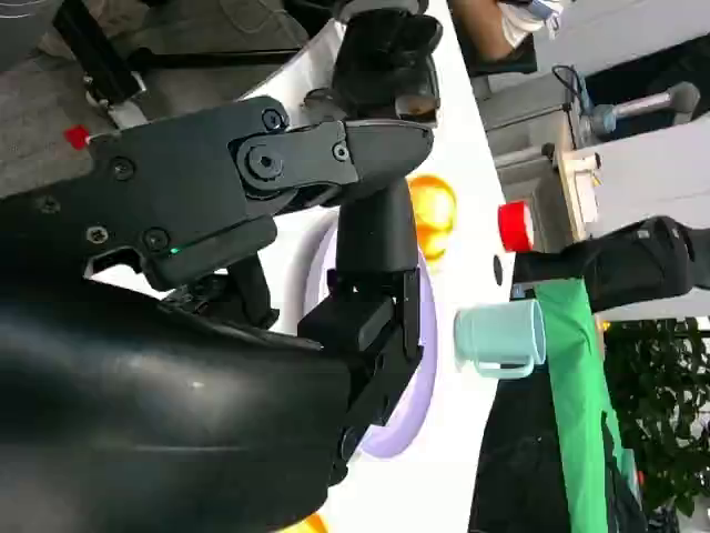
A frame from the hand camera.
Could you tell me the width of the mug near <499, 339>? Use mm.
107 millimeters
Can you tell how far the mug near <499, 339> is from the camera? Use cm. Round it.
51 centimeters
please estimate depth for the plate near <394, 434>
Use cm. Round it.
34 centimeters
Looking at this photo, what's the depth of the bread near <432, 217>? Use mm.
433 millimeters
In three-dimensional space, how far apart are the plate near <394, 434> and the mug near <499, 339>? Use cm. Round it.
22 centimeters
